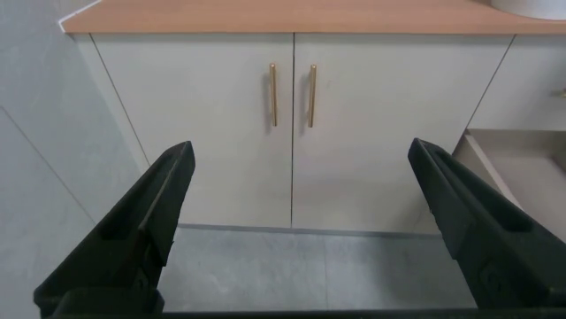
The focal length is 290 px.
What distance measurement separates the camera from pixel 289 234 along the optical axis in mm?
1102

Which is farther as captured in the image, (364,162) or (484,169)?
(364,162)

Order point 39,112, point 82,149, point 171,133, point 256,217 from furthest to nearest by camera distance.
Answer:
point 256,217
point 171,133
point 82,149
point 39,112

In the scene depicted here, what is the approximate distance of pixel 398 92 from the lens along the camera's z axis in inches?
24.47

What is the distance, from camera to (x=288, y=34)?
21.36 inches

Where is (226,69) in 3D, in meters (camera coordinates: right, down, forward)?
(-0.116, -0.203, 0.599)

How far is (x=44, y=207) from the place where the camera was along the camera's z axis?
52.0cm

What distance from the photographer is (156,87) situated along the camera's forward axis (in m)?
0.64

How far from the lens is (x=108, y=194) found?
690mm

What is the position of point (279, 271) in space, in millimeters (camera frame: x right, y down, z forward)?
(-8, 366, 1000)

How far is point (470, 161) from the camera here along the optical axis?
66.8 cm

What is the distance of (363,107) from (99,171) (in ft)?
2.06

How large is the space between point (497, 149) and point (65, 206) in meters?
1.07

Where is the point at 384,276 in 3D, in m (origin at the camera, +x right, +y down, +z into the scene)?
(0.351, 0.376, 0.980)

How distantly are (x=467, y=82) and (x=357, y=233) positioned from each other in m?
0.66

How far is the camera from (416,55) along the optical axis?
0.56 metres

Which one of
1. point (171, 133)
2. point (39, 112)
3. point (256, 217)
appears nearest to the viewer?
point (39, 112)

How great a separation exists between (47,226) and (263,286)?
0.65 metres

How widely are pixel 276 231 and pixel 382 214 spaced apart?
1.320ft

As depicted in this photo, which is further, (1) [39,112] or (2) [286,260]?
(2) [286,260]

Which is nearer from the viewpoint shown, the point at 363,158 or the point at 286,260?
the point at 363,158

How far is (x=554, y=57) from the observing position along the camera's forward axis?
55.9cm

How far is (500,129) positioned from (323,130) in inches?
17.08
